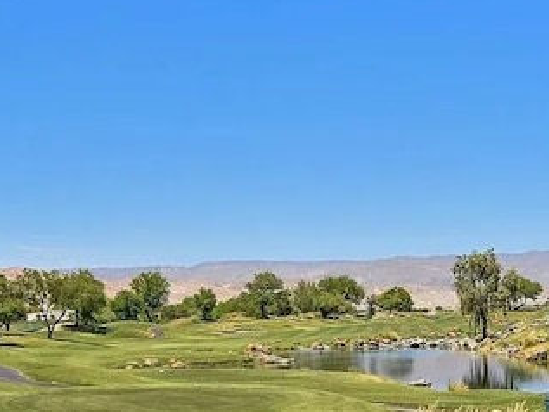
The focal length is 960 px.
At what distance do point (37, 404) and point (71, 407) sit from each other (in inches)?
65.5

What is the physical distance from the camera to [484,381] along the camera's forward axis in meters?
70.2

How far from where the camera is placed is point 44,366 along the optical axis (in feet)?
202

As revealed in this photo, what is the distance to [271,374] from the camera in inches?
2133

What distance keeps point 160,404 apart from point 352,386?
51.8 feet

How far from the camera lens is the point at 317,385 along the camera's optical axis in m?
49.5

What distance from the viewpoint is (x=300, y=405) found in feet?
112

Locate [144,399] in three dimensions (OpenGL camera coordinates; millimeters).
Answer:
(-4833, -7228, -36448)

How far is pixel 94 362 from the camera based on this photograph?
78.1 meters

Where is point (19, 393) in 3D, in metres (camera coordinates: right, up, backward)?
(-10.19, -7.56, -39.52)

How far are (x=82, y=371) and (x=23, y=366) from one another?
859 cm

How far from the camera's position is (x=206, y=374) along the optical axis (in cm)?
5479

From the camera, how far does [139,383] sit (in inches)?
1832

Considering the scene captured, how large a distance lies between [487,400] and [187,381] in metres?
16.1

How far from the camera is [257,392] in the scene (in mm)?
37873

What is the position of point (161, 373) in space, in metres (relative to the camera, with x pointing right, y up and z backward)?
(-6.66, -9.96, -57.94)
